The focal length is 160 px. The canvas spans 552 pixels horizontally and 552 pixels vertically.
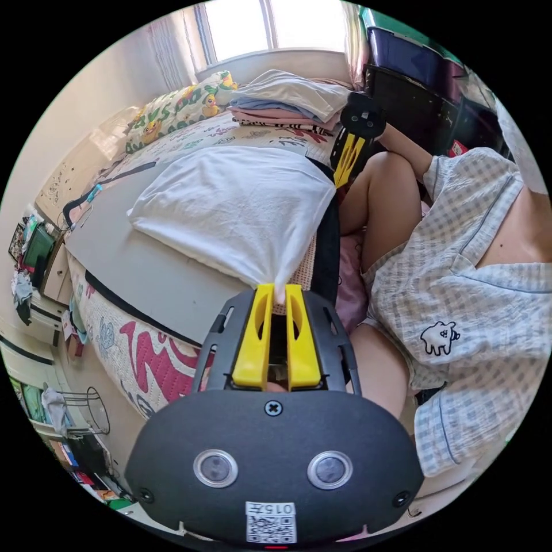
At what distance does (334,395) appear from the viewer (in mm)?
49

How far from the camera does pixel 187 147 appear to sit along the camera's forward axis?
0.553 metres

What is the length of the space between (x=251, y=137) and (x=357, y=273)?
70.1 cm

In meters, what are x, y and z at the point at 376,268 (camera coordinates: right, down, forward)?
(0.323, -0.040, 0.465)

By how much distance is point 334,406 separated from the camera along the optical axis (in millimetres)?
46

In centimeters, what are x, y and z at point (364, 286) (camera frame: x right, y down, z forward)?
(34.0, 2.2, 57.7)

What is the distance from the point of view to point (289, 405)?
0.153 ft

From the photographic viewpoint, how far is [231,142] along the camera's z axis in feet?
1.588

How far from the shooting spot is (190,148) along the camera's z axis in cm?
53.6

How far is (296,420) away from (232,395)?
25mm

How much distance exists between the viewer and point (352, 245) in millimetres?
596

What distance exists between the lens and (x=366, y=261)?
1.740 ft

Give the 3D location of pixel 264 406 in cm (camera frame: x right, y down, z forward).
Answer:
(-0.5, 4.5, 4.7)

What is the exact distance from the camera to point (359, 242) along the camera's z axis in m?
0.596
